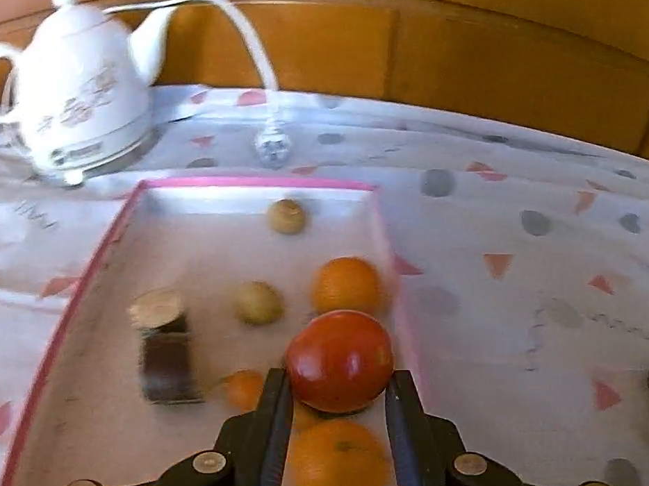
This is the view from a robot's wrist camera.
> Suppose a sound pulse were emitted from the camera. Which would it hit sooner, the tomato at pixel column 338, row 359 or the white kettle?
the tomato
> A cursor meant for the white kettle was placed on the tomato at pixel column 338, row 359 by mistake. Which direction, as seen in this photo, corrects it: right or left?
left
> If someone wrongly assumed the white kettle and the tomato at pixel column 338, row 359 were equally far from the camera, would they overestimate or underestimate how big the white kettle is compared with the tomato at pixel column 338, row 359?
underestimate
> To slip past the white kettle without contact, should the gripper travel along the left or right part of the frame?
right
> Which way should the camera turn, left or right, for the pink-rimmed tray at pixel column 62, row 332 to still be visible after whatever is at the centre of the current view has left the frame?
left
